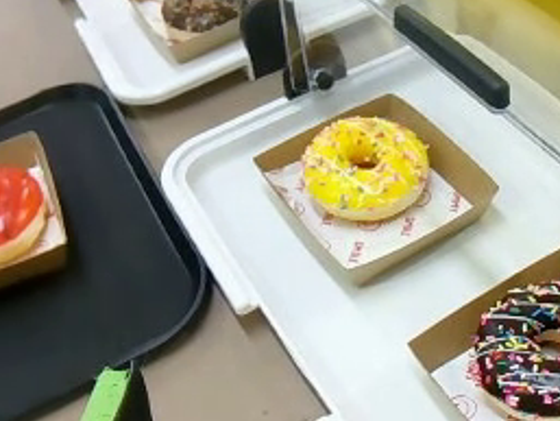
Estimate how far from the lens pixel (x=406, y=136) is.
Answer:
593 millimetres.
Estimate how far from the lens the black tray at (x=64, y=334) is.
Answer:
566 millimetres.
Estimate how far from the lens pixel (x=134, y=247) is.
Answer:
614 millimetres.
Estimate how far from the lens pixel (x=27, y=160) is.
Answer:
681 millimetres.
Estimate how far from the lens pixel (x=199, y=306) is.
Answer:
554 millimetres.
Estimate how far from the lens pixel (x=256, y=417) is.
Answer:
495 millimetres.
